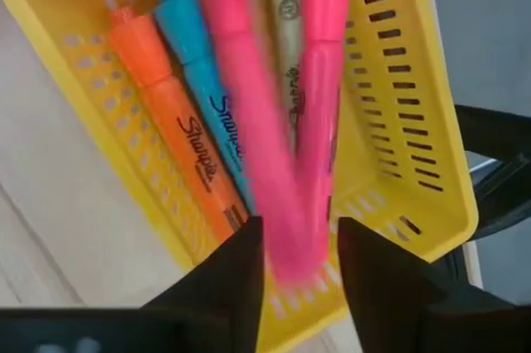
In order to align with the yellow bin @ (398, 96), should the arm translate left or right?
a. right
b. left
a. right
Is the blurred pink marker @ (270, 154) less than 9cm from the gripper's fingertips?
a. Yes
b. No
a. Yes
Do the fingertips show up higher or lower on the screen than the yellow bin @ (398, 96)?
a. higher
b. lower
b. lower
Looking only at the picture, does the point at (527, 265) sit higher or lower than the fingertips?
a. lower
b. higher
a. lower
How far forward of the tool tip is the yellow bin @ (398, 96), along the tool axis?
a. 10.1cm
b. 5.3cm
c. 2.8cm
b. 5.3cm
